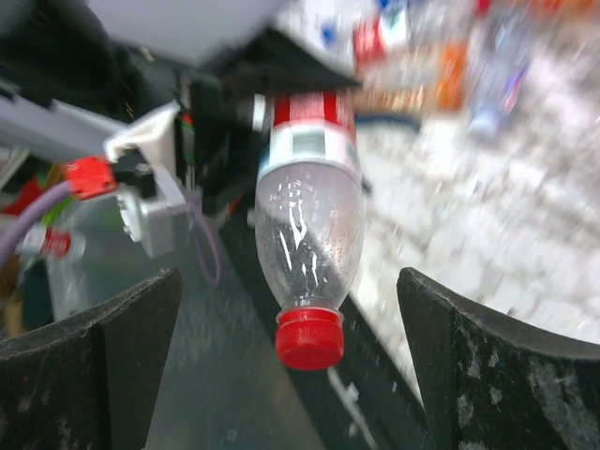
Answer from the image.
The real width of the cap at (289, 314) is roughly 3.3 centimeters.
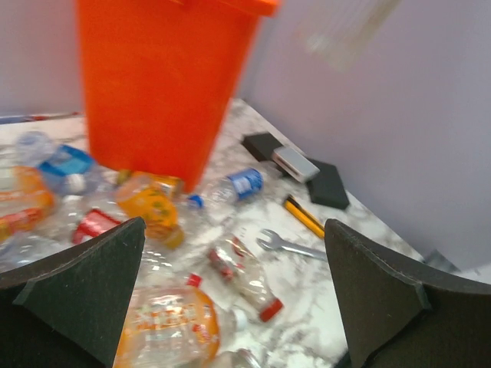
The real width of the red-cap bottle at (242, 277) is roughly 6.0 centimeters.
